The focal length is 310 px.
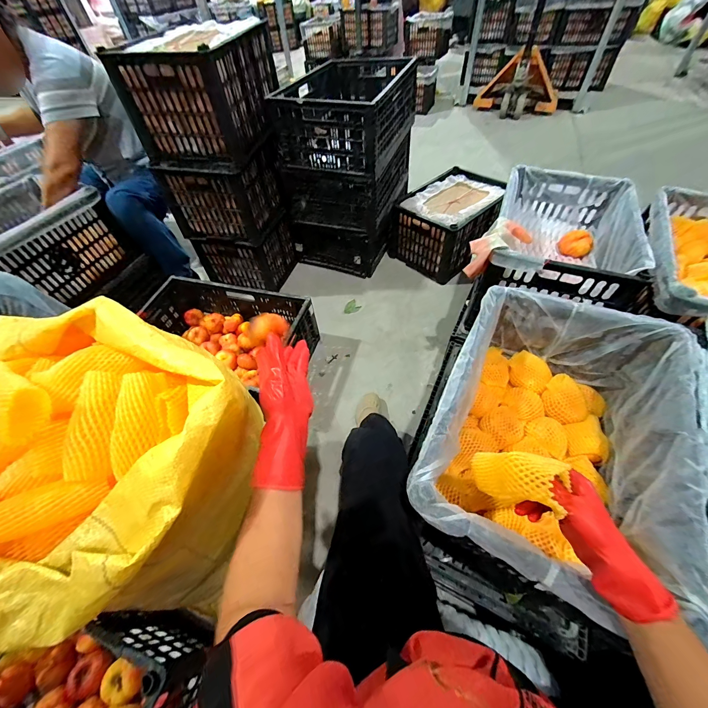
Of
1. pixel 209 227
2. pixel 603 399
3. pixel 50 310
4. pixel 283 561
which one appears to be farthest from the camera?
pixel 209 227

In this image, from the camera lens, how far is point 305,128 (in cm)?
112.2

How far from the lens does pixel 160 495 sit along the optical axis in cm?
29.9

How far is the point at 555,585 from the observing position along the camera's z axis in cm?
37.5

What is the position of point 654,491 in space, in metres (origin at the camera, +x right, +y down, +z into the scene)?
(0.432, 0.196, 0.441)

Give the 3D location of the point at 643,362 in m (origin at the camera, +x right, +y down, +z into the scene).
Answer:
(0.577, 0.017, 0.613)

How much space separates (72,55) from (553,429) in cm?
195.3

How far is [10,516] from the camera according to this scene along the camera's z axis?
1.102ft

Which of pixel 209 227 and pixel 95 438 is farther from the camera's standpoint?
pixel 209 227

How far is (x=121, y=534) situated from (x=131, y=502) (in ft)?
0.149

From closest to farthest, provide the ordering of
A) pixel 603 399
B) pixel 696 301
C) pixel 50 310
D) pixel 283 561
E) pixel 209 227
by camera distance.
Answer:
1. pixel 283 561
2. pixel 696 301
3. pixel 603 399
4. pixel 50 310
5. pixel 209 227

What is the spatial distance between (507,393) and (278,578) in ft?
2.013

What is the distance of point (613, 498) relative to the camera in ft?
1.743

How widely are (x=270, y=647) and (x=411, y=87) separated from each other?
5.657 ft

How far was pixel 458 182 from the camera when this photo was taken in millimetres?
1508

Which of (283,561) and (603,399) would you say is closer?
(283,561)

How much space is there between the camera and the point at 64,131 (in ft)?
3.683

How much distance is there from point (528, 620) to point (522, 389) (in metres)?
0.443

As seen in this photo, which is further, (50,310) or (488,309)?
(50,310)

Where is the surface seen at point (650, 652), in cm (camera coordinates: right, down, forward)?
(29.9, 30.2, 31.0)

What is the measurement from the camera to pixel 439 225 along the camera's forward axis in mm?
1277

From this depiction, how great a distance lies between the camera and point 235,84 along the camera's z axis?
3.264 ft

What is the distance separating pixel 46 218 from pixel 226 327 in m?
0.712
